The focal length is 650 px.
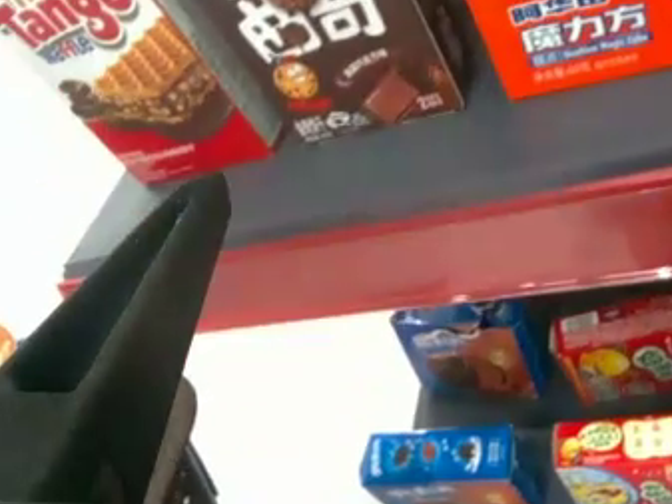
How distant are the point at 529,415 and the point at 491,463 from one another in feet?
0.383

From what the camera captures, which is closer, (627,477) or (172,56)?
(172,56)

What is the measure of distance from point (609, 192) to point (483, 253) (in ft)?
0.181

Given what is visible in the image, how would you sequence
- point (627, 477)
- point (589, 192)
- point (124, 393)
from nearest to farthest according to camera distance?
point (124, 393) < point (589, 192) < point (627, 477)

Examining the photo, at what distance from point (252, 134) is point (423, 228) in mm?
114

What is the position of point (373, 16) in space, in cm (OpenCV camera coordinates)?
(1.5, -9.1, 25.2)

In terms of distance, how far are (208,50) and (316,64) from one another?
0.158 ft

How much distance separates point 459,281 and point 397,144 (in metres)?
0.067

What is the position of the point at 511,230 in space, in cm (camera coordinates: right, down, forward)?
(6.6, -0.8, 24.0)

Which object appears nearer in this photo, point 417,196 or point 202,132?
point 417,196

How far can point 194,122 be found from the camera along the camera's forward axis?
333 mm

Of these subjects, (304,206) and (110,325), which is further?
(304,206)

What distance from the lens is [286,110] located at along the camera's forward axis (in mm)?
308

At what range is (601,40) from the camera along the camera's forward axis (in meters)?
0.239

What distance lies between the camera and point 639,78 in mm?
242

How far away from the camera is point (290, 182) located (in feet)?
1.016

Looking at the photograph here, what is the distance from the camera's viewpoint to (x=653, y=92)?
232 mm

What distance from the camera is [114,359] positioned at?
0.090m

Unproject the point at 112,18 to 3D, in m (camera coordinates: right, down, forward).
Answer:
(-0.095, -0.101, 0.296)

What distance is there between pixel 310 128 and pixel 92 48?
10.4 cm

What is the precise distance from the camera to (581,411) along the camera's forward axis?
57.8 cm

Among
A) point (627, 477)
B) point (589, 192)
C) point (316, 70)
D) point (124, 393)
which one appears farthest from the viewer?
point (627, 477)

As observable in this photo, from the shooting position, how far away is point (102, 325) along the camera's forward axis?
3.81 inches
